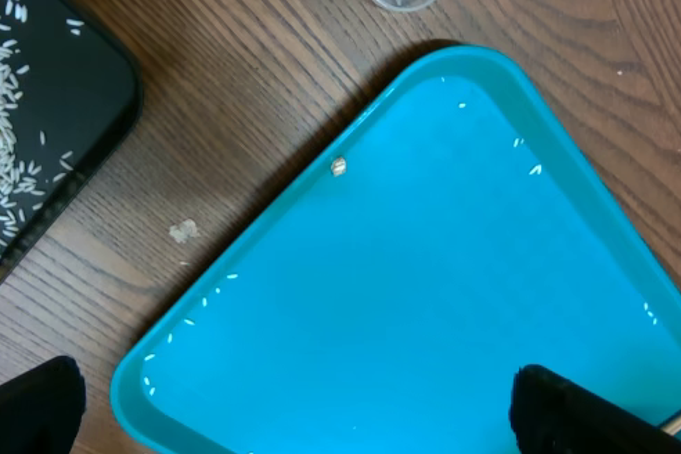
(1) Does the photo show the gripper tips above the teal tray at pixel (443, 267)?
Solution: No.
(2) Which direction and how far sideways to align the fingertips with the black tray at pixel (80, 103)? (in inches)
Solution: Left: 4 in.
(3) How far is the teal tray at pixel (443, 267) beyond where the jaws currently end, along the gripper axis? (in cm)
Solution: Approx. 17 cm.
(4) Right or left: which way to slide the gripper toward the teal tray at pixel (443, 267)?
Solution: Right.
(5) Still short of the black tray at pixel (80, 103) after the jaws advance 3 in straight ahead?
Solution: Yes.
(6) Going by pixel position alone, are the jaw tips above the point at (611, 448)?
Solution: Yes.
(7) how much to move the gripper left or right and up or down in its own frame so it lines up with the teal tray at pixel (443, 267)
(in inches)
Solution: Right: 4 in, down: 3 in.
